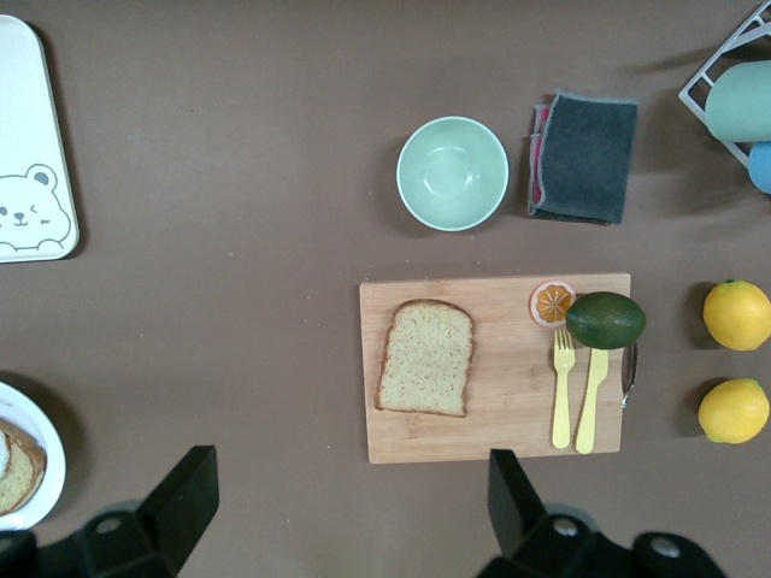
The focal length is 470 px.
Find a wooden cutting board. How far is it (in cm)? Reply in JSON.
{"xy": [510, 388], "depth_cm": 58.6}
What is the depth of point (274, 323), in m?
0.581
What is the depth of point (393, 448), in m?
0.601
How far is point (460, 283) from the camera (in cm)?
56.0
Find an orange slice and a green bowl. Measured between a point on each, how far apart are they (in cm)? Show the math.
Orange slice: at (552, 298), depth: about 55.9 cm
Green bowl: at (453, 165), depth: about 53.2 cm
Offset across the image: about 19.5 cm
Depth offset = 55.9 - 53.2 = 2.7 cm
Straight-line distance = sqrt(offset across the image^2 + depth offset^2) = sqrt(19.5^2 + 2.7^2) = 19.7 cm
